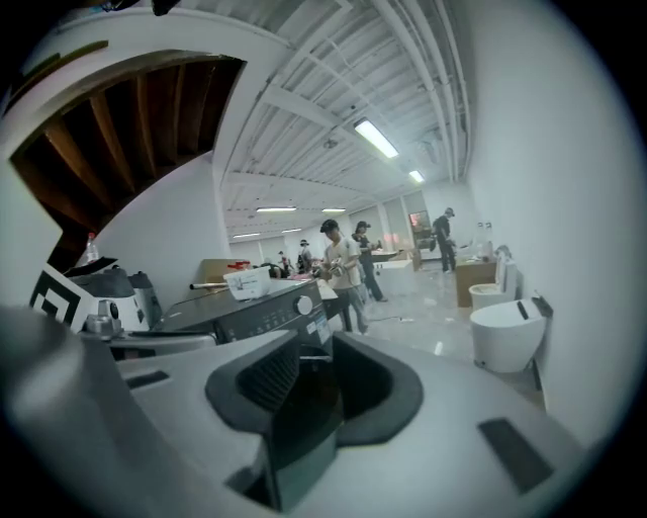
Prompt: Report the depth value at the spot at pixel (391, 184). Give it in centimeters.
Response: 405.8 centimeters

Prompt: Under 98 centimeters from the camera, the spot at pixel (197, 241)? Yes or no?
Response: no

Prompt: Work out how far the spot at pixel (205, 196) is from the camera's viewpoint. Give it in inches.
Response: 61.5 inches

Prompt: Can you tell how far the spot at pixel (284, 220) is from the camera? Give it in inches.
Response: 179.5 inches

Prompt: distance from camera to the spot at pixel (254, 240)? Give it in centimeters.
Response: 432.8 centimeters

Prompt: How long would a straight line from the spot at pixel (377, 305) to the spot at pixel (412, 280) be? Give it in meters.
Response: 1.098 meters

